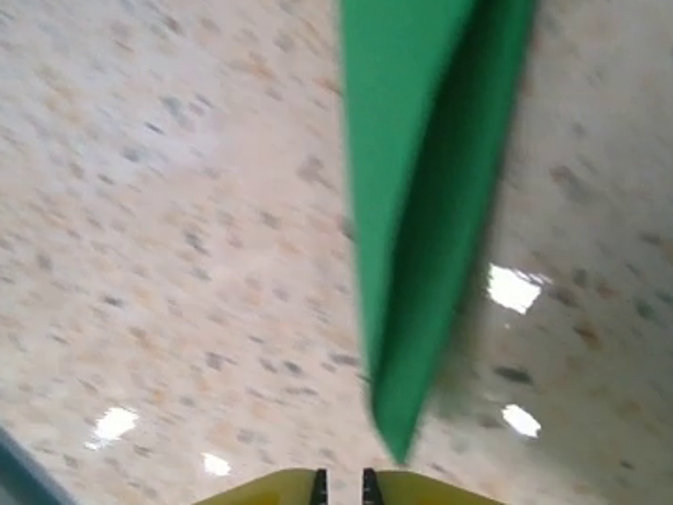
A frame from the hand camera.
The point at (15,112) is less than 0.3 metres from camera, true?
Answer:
yes
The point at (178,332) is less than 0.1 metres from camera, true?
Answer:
no
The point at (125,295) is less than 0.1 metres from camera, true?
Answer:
no
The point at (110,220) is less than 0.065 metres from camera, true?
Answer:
no
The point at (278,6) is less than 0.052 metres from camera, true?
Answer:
no
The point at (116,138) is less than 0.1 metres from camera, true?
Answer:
no
